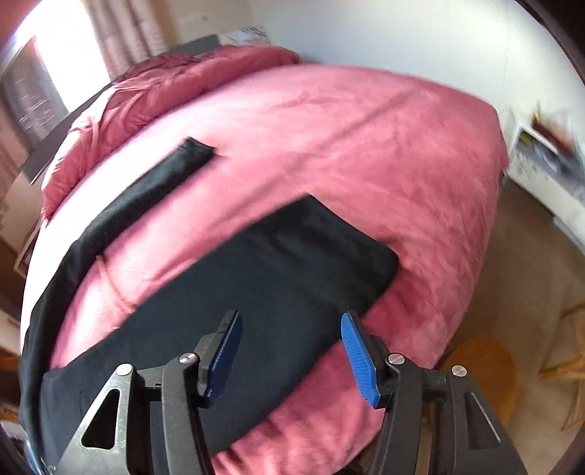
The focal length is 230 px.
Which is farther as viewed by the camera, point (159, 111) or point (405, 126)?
point (159, 111)

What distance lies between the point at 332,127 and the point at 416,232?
0.260 metres

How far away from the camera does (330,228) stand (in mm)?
233

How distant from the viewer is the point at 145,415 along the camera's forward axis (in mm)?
53

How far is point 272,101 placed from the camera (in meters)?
0.502

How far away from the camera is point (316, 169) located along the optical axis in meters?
0.295

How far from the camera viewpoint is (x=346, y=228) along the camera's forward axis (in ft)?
0.755

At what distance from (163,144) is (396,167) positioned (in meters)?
0.579

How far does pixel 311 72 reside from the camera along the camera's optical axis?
26.59 inches

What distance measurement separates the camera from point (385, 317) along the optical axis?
178 millimetres

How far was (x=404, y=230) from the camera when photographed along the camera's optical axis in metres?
0.220

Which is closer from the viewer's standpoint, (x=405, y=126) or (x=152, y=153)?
(x=405, y=126)

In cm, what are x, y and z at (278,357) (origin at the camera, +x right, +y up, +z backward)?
(-0.9, -8.2, -17.0)

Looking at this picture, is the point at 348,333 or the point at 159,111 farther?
the point at 159,111

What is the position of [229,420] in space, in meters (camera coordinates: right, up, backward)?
(-0.049, -0.135, -0.145)

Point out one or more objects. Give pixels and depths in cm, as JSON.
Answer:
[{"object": "black fabric pants", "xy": [263, 278], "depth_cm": 21.0}, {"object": "pink plush bed", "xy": [366, 146], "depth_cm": 31.1}]

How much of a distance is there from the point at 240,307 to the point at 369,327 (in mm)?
115

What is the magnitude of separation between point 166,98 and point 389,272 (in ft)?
3.771
